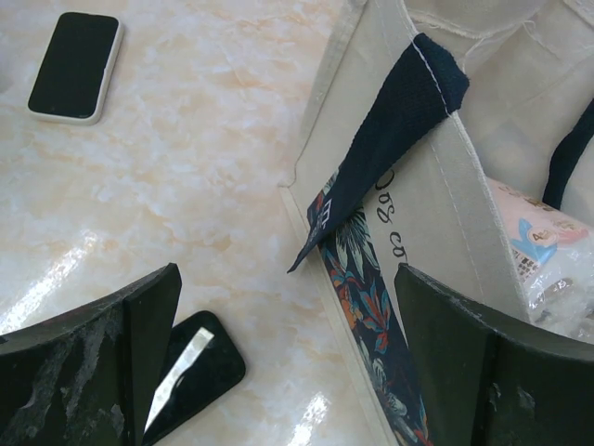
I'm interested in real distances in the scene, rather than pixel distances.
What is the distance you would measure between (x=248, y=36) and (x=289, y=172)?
0.203 m

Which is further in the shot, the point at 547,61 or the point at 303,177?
the point at 303,177

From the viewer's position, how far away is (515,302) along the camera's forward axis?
12.4 cm

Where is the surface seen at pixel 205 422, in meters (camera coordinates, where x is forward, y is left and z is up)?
(0.322, 0.081, -0.175)

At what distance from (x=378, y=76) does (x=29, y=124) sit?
0.395 metres

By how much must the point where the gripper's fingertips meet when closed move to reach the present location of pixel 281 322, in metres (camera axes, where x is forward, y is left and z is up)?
(0.208, 0.011, -0.075)

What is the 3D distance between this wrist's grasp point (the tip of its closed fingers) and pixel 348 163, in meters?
0.104

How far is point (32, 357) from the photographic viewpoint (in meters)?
0.067

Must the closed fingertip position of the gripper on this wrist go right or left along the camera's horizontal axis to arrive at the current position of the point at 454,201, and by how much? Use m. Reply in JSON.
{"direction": "right", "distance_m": 0.069}

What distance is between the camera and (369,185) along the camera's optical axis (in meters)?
0.195

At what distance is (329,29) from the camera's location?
1.596ft

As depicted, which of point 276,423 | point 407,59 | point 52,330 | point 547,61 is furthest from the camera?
point 276,423

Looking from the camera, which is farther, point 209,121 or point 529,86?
point 209,121

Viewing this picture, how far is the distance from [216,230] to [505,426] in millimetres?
333

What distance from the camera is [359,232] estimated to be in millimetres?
239

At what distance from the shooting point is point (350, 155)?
22.3 centimetres

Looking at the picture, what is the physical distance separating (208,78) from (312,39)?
0.149m

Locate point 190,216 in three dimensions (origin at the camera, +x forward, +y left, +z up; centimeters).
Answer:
(38.2, 11.1, 1.1)

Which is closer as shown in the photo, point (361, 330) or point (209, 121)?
point (361, 330)

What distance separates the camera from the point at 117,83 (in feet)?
1.390

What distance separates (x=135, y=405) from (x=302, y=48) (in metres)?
0.464

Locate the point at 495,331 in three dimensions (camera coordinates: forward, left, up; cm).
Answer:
(8.1, -4.5, -2.4)

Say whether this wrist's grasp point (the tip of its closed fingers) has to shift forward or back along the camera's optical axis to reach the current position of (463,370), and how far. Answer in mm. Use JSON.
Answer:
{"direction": "back", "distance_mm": 59}

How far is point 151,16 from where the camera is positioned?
0.461 meters

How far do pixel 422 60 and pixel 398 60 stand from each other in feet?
0.049

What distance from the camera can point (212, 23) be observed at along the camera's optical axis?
0.468 meters

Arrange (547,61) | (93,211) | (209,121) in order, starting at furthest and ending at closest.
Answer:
(209,121) > (93,211) > (547,61)
